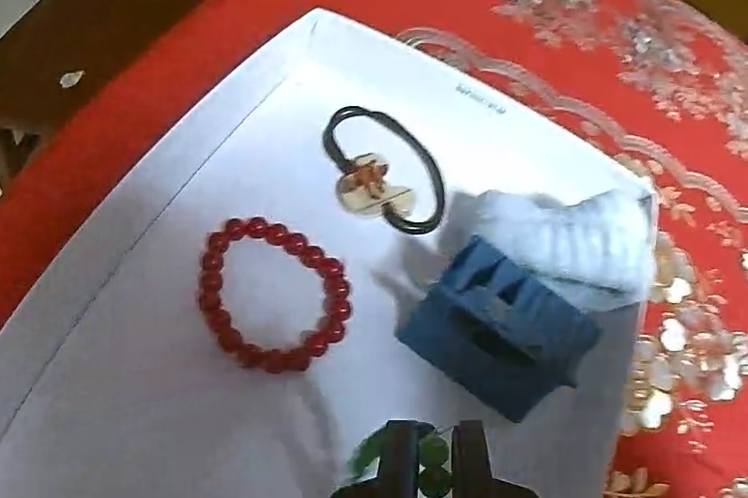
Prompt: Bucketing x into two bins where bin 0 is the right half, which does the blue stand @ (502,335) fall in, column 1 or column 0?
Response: column 0

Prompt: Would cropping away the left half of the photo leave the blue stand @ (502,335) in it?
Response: yes

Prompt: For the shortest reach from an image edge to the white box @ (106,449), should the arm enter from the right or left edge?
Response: left

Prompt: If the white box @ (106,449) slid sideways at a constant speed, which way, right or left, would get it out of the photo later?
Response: right

